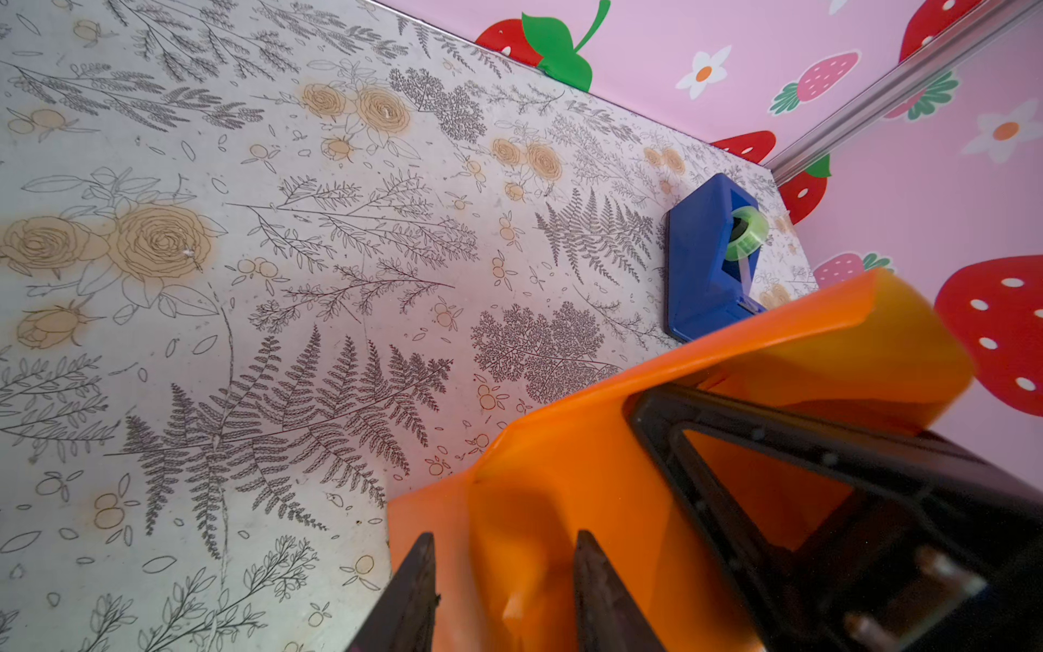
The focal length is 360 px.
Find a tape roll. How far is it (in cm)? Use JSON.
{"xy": [751, 229], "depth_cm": 33.1}
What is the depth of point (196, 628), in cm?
15.4
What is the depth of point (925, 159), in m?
0.493
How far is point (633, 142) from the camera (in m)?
0.435
